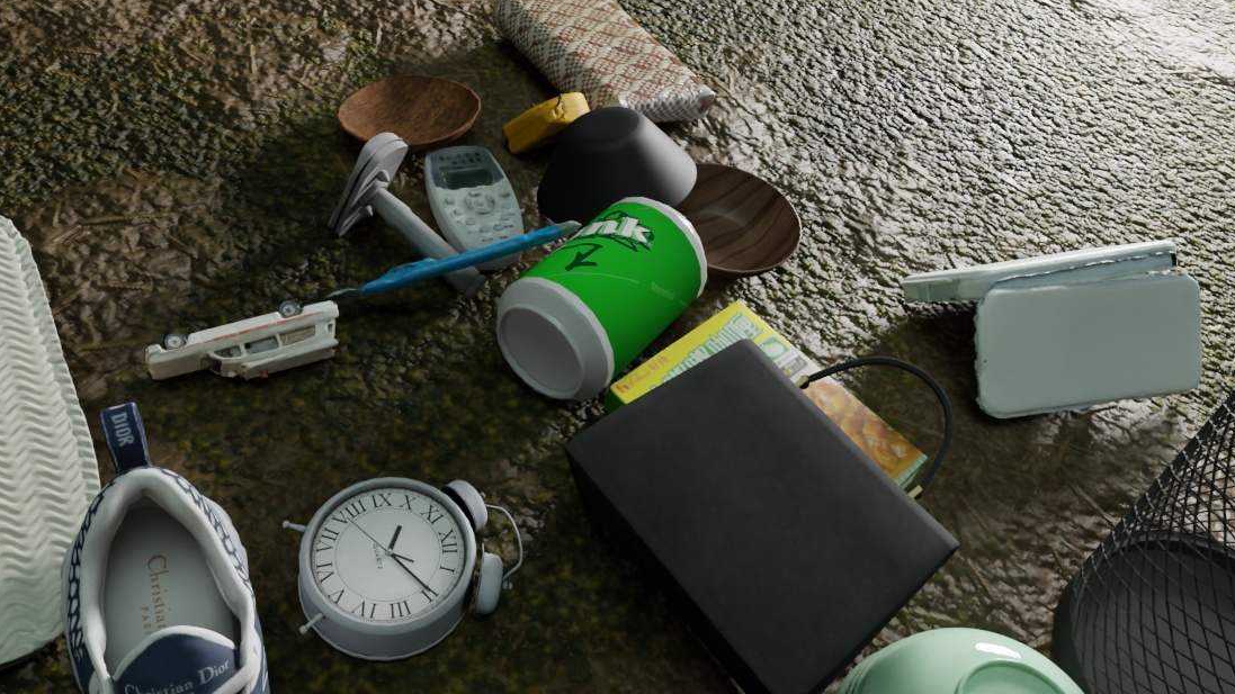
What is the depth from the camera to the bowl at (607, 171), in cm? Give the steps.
Edge pixels: (544, 170), (697, 170)
True size parallel to the image plane: about 11.5 cm
Size in pixels = 697 - 544 = 153 px
Focal length: about 1030 px
Distance = focal length * true size / size in pixels = 1030 * 11.5 / 153 = 77.4 cm
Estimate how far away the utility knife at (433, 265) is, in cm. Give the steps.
Edge pixels: (315, 300), (580, 224)
True size parallel to the image plane: about 18.0 cm
Size in pixels = sqrt((580 - 315)^2 + (300 - 224)^2) = 276 px
Distance = focal length * true size / size in pixels = 1030 * 18.0 / 276 = 67.2 cm
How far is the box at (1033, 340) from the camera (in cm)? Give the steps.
Edge pixels: (903, 297), (1176, 257)
True size parallel to the image plane: about 20.8 cm
Size in pixels = sqrt((1176 - 903)^2 + (297 - 257)^2) = 276 px
Distance = focal length * true size / size in pixels = 1030 * 20.8 / 276 = 77.6 cm
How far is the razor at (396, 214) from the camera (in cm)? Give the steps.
Edge pixels: (333, 210), (484, 281)
True size parallel to the image plane: about 11.5 cm
Size in pixels = sqrt((484 - 333)^2 + (281 - 210)^2) = 167 px
Distance = focal length * true size / size in pixels = 1030 * 11.5 / 167 = 70.9 cm
